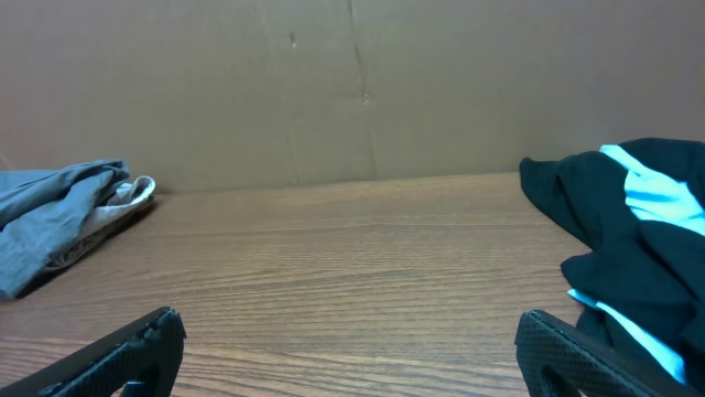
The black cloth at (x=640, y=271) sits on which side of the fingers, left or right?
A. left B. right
B
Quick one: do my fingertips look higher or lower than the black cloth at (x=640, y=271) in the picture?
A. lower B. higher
A
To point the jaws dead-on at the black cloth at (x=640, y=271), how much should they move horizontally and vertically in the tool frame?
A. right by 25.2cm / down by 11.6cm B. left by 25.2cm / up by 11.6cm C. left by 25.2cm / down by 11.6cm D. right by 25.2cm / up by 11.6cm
A
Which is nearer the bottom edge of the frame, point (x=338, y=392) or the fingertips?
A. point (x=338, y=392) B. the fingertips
A
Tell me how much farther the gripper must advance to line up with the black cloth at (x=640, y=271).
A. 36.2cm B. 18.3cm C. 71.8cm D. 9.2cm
B
